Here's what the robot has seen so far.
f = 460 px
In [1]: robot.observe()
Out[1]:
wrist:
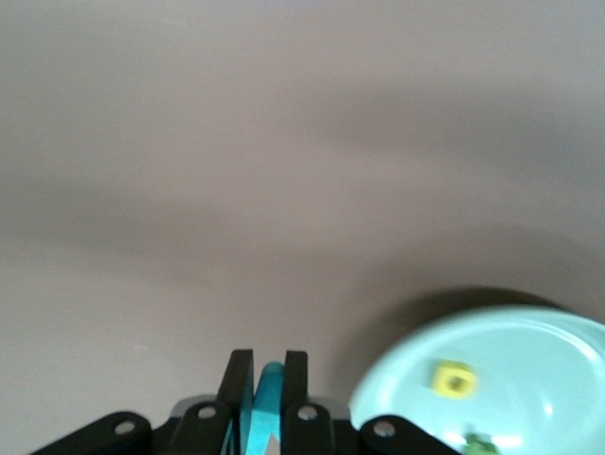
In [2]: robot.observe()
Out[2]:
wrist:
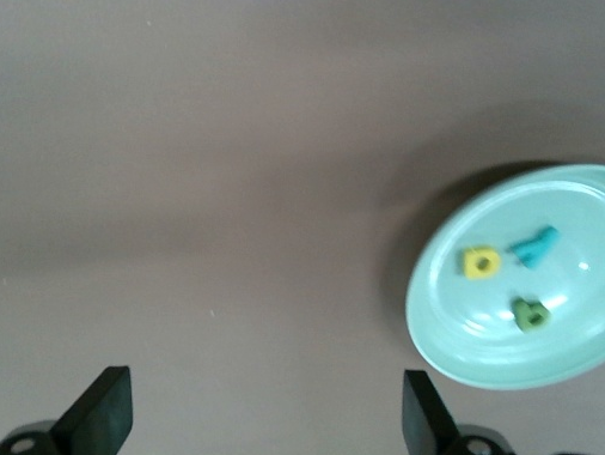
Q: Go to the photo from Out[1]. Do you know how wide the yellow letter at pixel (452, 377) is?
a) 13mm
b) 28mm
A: b
